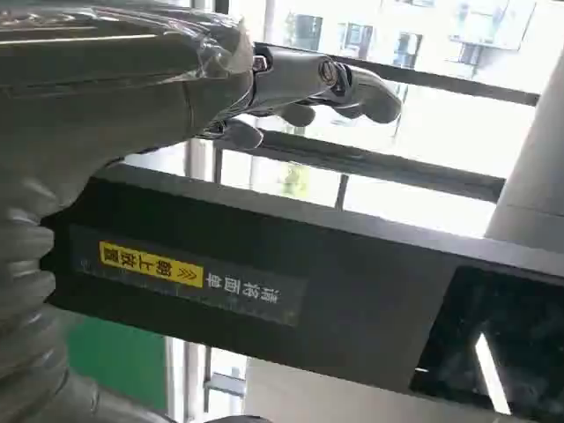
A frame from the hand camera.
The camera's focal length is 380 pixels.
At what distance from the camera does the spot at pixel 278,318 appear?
12 inches
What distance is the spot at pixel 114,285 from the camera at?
14 inches
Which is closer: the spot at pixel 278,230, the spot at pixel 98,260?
the spot at pixel 278,230
